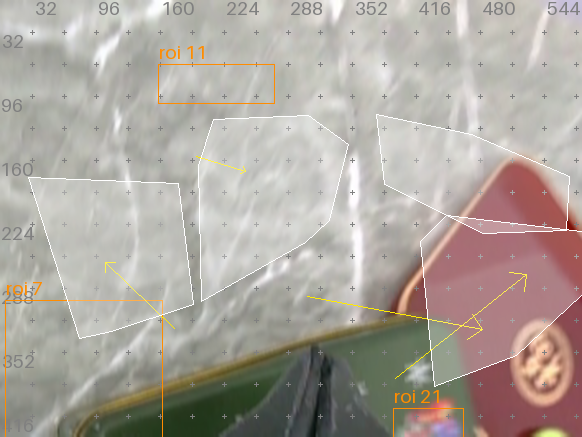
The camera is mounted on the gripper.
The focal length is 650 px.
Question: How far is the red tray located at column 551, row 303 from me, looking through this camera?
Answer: Approximately 423mm

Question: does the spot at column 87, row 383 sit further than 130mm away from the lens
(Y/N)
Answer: Y

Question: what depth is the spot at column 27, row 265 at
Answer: Approximately 281mm

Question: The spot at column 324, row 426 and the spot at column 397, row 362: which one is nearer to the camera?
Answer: The spot at column 324, row 426

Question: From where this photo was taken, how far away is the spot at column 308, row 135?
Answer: Approximately 362mm

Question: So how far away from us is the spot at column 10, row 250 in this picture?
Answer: Approximately 279mm

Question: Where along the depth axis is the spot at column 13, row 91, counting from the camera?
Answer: Approximately 296mm

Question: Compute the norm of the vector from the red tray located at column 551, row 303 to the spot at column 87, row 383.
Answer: Approximately 302mm

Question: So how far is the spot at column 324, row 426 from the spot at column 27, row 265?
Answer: Approximately 219mm

